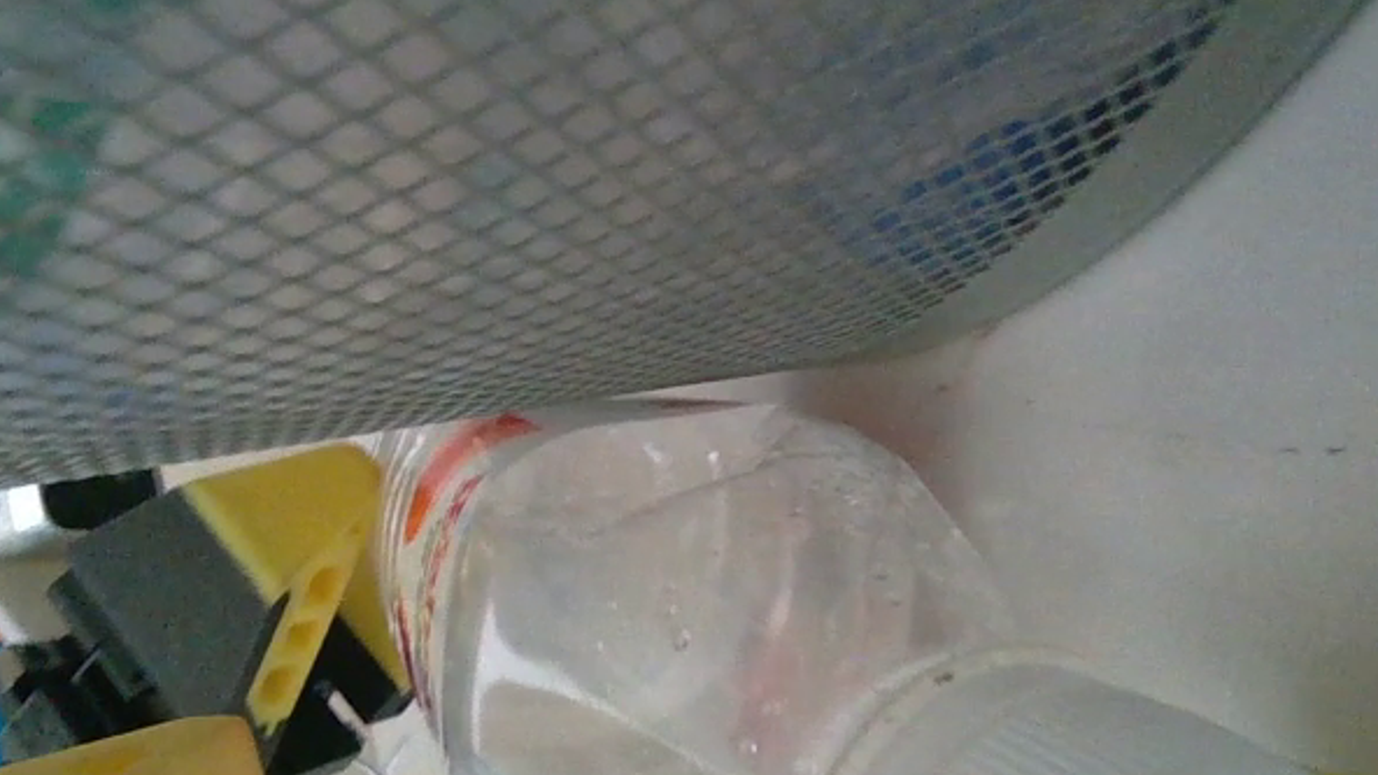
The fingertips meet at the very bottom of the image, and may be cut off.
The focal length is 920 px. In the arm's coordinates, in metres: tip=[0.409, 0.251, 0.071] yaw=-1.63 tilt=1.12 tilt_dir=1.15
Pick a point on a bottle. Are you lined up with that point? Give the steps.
Bottle: at (753, 738)
Spot straight below the gripper: (672, 764)
Error right in the image ~ 0.013 m
Error up in the image ~ 0.009 m
Image right, in the arm's axes = (cos(yaw), sin(yaw)) = (cos(-1.63), sin(-1.63)) = (-0.059, -0.998)
Image up, in the arm's axes = (-sin(yaw), cos(yaw)) = (0.998, -0.059)
Move = error right * image right + error up * image up = 0.013 * (-0.059, -0.998) + 0.009 * (0.998, -0.059) = (0.008, -0.014) m
New position = tip + move = (0.409, 0.251) + (0.008, -0.014) = (0.417, 0.237) m
Length of the move = sqrt(0.008**2 + (-0.014)**2) = 0.016 m
Lined up (within 0.02 m)? 0.016 < 0.02, so yes
